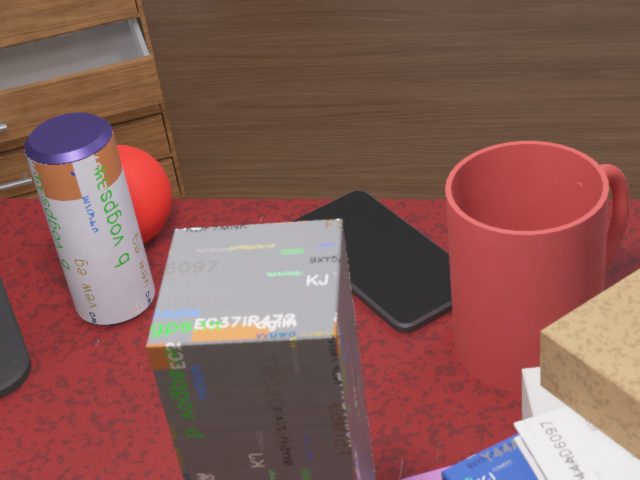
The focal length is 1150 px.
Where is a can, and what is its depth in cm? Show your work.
Position in the image: (91, 217)
Edges: (60, 115), (125, 322)
Span in the image = √((125 − 60)² + (322 − 115)²) = 217 px
True span ≈ 13.9 cm
Distance = focal length × true span / span in the image = 1150 × 13.9 / 217 = 73.7 cm
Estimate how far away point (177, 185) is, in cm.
207.5
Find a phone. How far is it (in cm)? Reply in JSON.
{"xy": [390, 262], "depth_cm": 74.8}
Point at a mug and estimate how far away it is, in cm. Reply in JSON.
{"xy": [526, 265], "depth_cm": 59.6}
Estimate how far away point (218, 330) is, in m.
0.433
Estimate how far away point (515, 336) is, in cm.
62.9
